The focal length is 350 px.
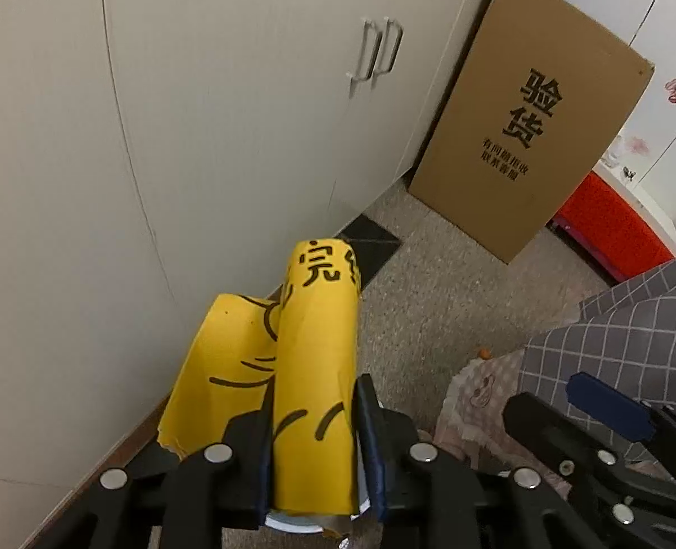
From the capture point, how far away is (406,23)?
447 mm

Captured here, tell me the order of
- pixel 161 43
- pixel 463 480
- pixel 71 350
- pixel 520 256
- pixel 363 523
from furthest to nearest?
pixel 520 256
pixel 363 523
pixel 71 350
pixel 161 43
pixel 463 480

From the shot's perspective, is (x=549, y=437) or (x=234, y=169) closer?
(x=549, y=437)

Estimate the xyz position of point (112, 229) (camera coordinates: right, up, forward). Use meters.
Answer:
(-0.202, 0.045, 0.263)

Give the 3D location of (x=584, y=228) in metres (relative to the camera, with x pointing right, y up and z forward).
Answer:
(0.989, 0.204, 1.125)

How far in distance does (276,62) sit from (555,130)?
77.6 centimetres

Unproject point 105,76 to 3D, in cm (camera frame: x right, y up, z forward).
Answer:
(-15.4, 14.0, 16.7)

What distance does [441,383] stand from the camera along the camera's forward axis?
785 millimetres

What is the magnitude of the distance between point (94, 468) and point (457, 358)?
86.5 centimetres

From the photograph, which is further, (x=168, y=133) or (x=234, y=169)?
(x=234, y=169)

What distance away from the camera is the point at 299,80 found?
0.358 m

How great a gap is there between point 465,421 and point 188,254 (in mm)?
516

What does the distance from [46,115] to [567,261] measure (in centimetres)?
153.2

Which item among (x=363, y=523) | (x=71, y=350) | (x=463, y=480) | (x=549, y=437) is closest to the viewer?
(x=463, y=480)

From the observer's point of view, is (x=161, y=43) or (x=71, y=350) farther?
(x=71, y=350)

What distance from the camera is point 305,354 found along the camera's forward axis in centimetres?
9.3

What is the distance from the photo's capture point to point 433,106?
0.857 meters

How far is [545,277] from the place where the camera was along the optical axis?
1.097 meters

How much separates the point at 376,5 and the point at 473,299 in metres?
0.809

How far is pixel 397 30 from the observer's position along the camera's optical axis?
43.4 centimetres

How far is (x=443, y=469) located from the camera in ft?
0.227

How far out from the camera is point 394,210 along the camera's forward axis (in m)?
1.083

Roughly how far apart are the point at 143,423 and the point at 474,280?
37.40 inches
